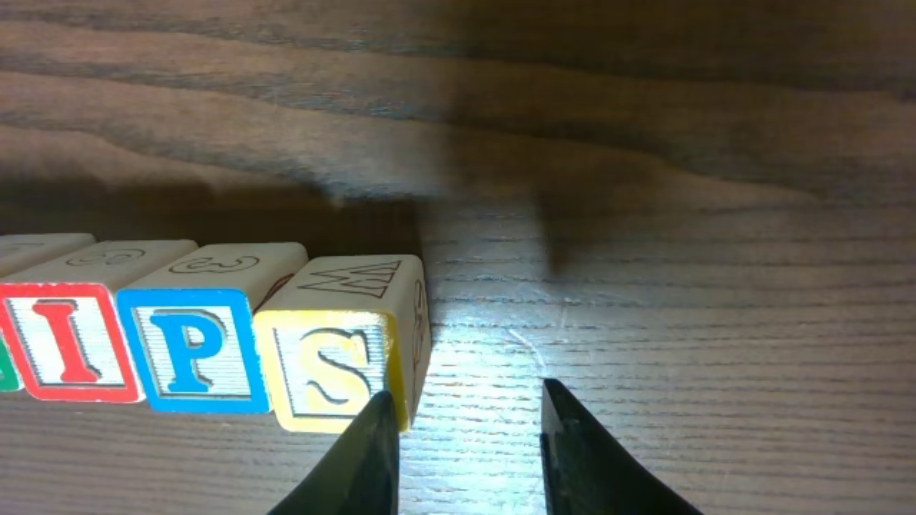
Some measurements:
### How far in front of the end effector tip, along its axis, is the pale wooden cube seen at x=59, y=316? (Unit: centimetres) Reply in plain English.
About 1.1 centimeters.

### in my own camera frame should I move up or down so I'm pointing straight at the pale wooden cube seen at x=59, y=316
Reply in plain English.
Up in the wrist-cam view.

### For alignment with the pale wooden cube seen at x=59, y=316, is a left correction of the hand required? (Y/N)
Y

